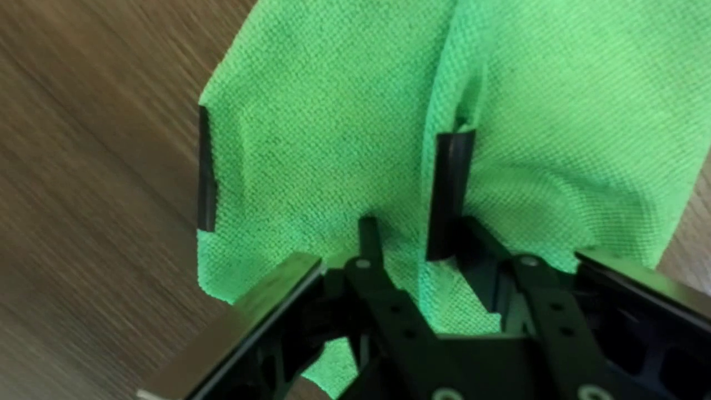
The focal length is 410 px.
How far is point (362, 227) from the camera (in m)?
0.16
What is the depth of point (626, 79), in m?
0.14
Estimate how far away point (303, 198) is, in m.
0.15
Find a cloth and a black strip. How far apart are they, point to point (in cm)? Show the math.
Cloth: at (349, 78), depth ≈ 14.3 cm
Black strip: at (206, 179), depth ≈ 15.2 cm
Gap in the image plane ≈ 6.4 cm
Depth gap = 15.2 − 14.3 = 0.9 cm
Distance = √(gap in the image plane² + depth gap²) = √(6.4² + 0.9²) = 6.5 cm
